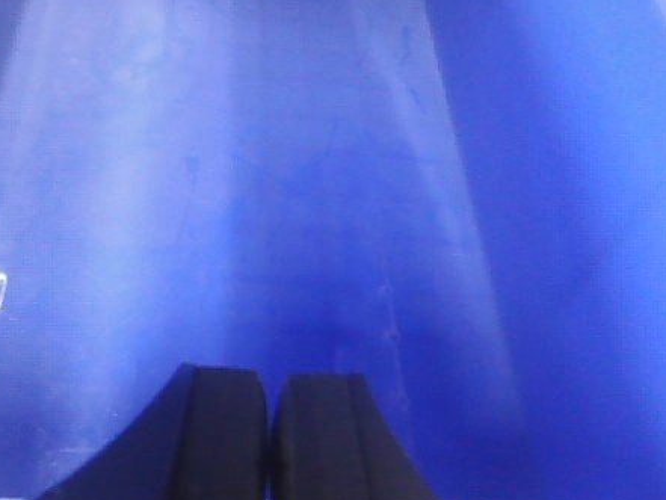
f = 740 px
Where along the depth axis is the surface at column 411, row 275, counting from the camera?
The surface at column 411, row 275 sits 40.0 centimeters from the camera.
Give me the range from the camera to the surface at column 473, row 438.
From where the picture was taken, the surface at column 473, row 438 is about 35.3 centimeters away.
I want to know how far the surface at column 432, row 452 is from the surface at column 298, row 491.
The segment joining the surface at column 432, row 452 and the surface at column 298, row 491 has a length of 27.4 centimeters.
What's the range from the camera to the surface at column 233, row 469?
From the viewpoint of this photo, the surface at column 233, row 469 is 8.7 centimeters away.
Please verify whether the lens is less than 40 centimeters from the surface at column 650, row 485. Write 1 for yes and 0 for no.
1
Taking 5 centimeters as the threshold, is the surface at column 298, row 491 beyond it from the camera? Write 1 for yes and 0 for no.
1
